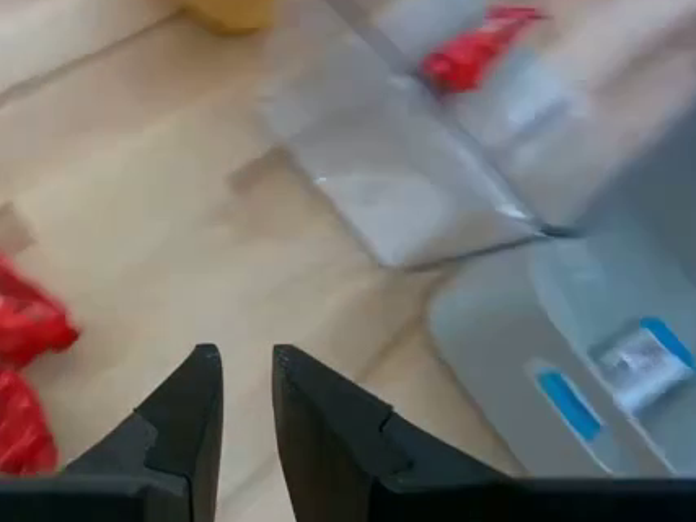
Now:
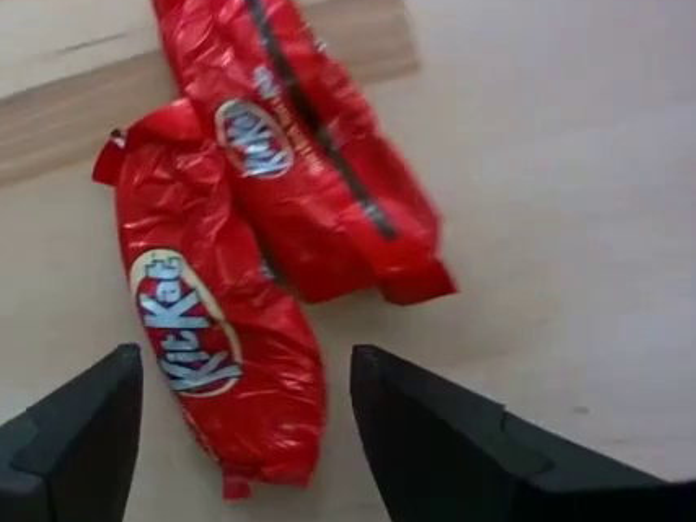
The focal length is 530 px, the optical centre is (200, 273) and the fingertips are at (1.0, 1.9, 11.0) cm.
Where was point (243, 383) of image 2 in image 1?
[0, 418]
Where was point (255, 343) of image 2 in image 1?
out of view
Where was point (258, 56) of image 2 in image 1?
out of view
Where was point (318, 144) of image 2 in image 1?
out of view
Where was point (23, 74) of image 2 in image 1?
out of view
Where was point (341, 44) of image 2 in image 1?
out of view
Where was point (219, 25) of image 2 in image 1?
out of view
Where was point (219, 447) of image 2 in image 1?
out of view
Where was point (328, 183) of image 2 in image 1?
[5, 307]
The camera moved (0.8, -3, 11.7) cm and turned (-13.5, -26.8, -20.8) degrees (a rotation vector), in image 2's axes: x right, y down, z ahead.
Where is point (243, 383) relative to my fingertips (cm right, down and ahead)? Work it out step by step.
Same point in image 1: (0, 418)
Lens distortion: small
Corrected for the turn = (0, 418) rotated by (13.5, 26.8, 20.8) degrees = (242, 255)
Parallax in y = 255 − 383 = -128 px
Pixels from centre = 255 − 273 = -18 px
Depth = (focal length × move down − pixels from centre × move ahead) ÷ parallax = (530 × (-3) − (-18) × 11.7) ÷ (-128) = (-1590 − (-210.6)) ÷ (-128) = -1379.4 ÷ (-128) = 10.8 cm
Right of the camera = (x − centre x) × depth ÷ focal length = (243 − 200) × 10.8 ÷ 530 = 0.9 cm
Down from the camera = (y − centre y) × depth ÷ focal length = (383 − 273) × 10.8 ÷ 530 = 2.2 cm
Offset = (right, down, depth) − fingertips = (0.9, 2.2, 10.8) − (1.0, 1.9, 11.0) = (-0.1, 0.3, -0.2) cm
Between the fingers? yes
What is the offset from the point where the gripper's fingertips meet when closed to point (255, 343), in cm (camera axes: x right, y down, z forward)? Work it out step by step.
Same point in image 1: out of view, so can't triangulate
Depth by eye ≈ 11.0 cm
Right of the camera = (x − centre x) × depth ÷ focal length = (255 − 200) × 11.0 ÷ 530 = 1.1 cm
Down from the camera = (y − centre y) × depth ÷ focal length = (343 − 273) × 11.0 ÷ 530 = 1.5 cm
Offset = (right, down, depth) − fingertips = (1.1, 1.5, 11.0) − (1.0, 1.9, 11.0) = (0.1, -0.4, 0.0) cm
Between the fingers? yes
